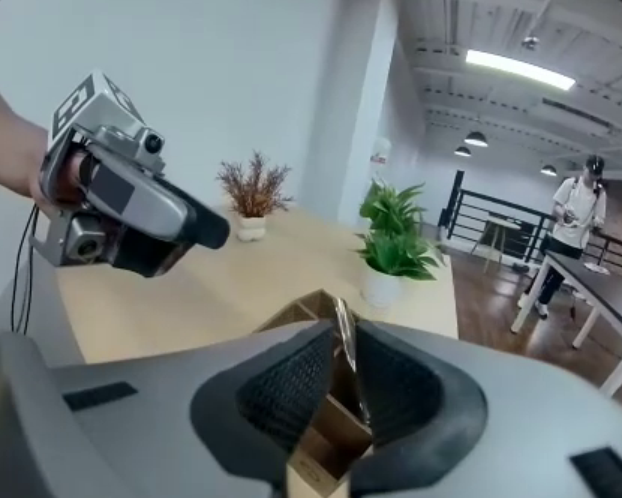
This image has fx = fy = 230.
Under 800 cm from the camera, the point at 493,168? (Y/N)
Y
